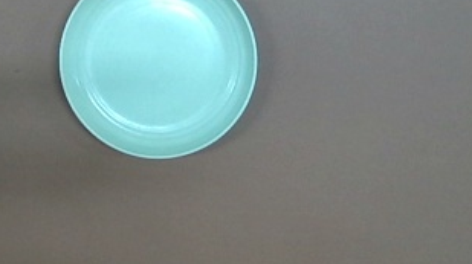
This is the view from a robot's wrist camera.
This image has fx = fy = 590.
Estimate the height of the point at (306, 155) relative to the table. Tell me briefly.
Its height is 0.0 cm.
